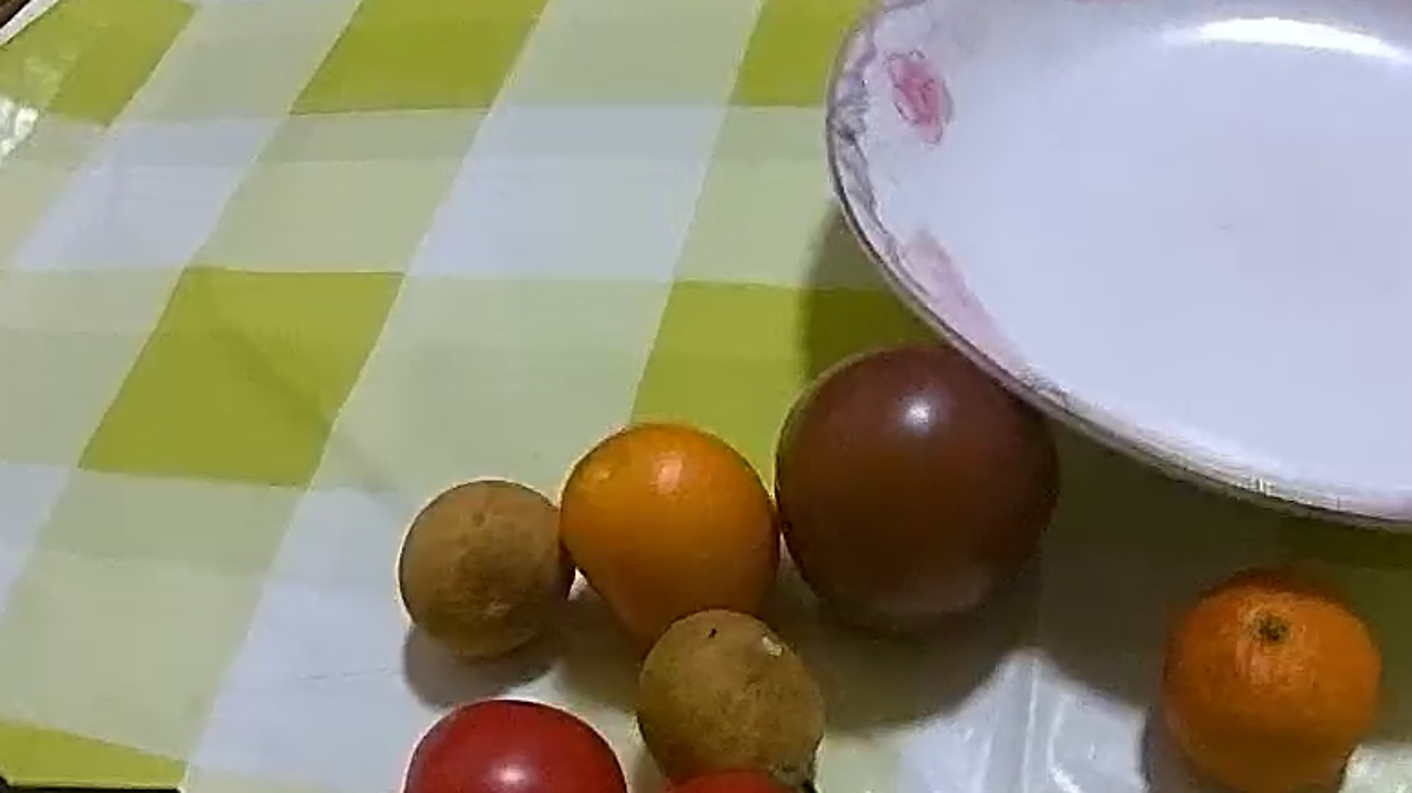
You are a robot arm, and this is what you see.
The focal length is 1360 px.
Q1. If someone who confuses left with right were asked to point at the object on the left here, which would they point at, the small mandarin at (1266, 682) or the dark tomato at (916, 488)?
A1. the small mandarin

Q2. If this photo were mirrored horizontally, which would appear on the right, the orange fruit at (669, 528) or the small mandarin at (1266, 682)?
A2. the orange fruit

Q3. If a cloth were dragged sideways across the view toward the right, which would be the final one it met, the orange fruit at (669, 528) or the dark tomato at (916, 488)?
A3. the dark tomato

